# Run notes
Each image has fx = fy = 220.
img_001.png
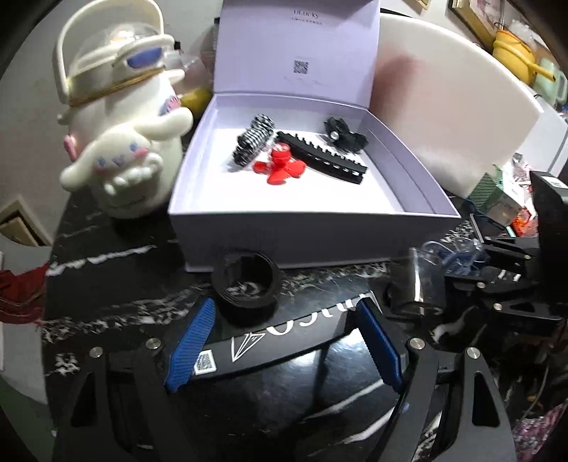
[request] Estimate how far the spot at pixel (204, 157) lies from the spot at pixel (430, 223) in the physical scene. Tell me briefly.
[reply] roughly 20.7 centimeters
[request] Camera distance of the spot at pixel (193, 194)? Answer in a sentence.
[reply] I'd say 15.0 centimeters.
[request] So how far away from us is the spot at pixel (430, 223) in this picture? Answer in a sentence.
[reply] It's roughly 14.3 centimeters from the lens.
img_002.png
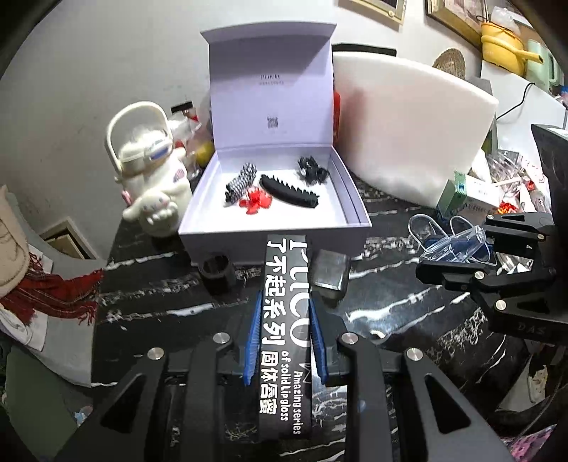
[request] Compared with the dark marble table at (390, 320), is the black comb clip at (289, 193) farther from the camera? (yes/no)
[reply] yes
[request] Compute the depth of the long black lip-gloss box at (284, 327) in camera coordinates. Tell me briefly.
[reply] Approximately 10.3 centimeters.
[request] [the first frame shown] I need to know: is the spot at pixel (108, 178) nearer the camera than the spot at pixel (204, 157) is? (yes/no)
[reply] yes
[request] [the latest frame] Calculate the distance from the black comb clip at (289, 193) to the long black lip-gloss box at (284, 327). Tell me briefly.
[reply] 25.9 centimeters
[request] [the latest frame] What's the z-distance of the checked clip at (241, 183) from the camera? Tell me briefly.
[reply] Maybe 33.6 centimeters.
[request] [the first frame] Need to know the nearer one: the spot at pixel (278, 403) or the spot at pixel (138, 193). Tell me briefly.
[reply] The spot at pixel (278, 403).
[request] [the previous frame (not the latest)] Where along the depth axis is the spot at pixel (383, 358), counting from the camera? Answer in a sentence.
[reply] It's roughly 7.3 centimeters from the lens.
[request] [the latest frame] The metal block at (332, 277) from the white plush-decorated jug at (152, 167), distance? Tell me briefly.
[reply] Roughly 24.5 centimeters in a straight line.
